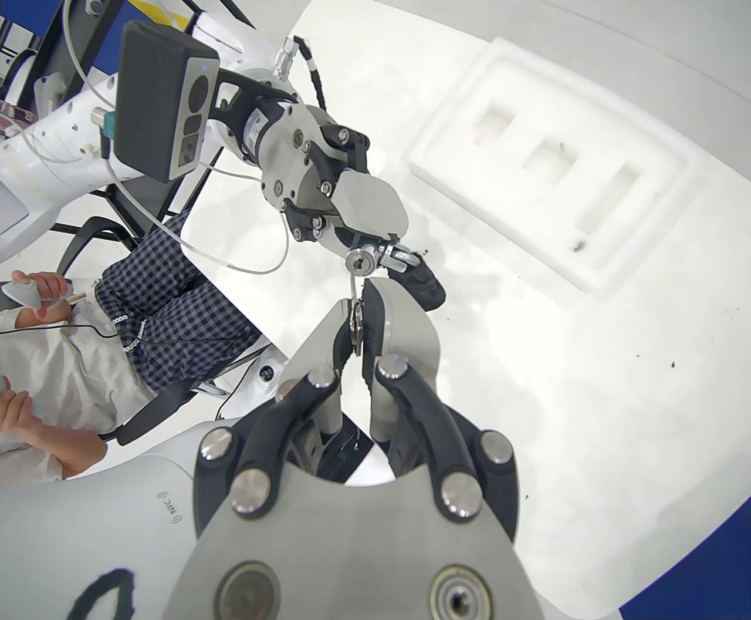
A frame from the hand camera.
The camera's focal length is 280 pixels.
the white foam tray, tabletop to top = 39 millimeters
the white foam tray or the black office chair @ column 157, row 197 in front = the white foam tray
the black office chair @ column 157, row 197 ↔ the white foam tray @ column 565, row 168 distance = 1117 millimeters
